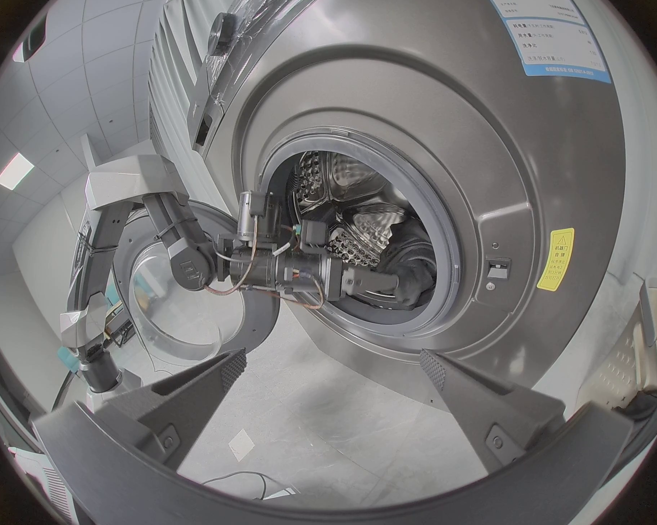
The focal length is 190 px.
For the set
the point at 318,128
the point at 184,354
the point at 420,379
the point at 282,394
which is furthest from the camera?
the point at 282,394

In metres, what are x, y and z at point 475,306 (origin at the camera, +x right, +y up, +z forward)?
(0.150, -0.046, 0.160)

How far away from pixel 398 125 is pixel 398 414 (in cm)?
59.9

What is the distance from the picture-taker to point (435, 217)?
0.450ft

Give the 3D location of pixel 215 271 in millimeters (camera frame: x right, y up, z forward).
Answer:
(-142, -12, 214)

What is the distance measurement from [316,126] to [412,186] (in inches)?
4.28

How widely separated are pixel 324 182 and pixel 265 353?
74.6 centimetres

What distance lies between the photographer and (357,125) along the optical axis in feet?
0.438

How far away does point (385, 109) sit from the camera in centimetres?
11.1

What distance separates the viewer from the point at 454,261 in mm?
147

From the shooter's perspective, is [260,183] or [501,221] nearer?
[501,221]

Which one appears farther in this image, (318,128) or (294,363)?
(294,363)

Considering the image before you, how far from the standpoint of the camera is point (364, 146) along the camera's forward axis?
0.138m

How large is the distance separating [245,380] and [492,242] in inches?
34.99

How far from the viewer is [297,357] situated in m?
0.696

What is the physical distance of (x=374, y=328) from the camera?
12.42 inches

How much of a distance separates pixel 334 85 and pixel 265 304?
0.418 meters

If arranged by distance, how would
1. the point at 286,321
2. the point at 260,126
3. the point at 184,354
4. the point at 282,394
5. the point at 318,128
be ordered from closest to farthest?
1. the point at 318,128
2. the point at 260,126
3. the point at 184,354
4. the point at 282,394
5. the point at 286,321

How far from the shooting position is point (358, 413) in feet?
1.447

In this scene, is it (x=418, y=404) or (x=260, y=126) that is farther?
(x=418, y=404)

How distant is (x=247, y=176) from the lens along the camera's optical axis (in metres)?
0.288

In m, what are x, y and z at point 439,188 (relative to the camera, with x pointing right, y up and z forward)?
(0.086, 0.057, 0.126)

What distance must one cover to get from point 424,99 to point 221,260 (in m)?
0.252
